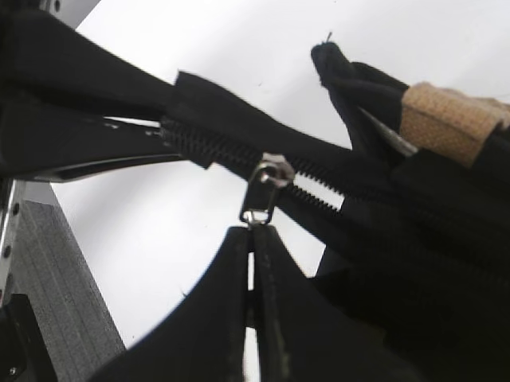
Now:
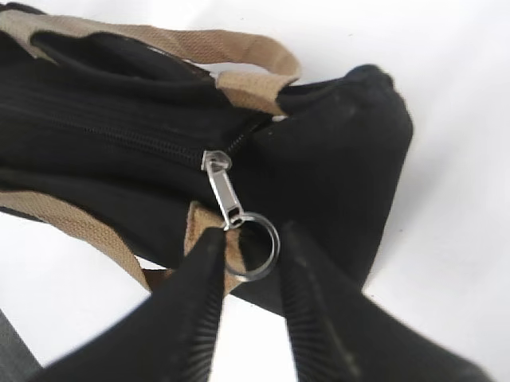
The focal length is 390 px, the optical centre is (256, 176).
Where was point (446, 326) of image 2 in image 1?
out of view
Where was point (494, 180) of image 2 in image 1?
out of view
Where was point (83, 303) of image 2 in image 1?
out of view
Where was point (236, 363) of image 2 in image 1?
out of view
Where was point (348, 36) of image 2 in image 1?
out of view
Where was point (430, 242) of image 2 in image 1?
out of view
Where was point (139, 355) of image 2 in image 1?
on the gripper
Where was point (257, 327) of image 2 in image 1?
out of view
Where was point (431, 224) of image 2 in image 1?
out of view
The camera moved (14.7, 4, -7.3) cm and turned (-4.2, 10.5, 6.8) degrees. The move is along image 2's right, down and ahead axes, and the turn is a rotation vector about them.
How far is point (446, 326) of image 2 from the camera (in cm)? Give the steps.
Match in image 1: out of view, so can't triangulate
Depth by eye ≈ 27.7 cm
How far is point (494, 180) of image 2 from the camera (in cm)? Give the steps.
Match in image 1: out of view, so can't triangulate
Depth by eye ≈ 27.4 cm
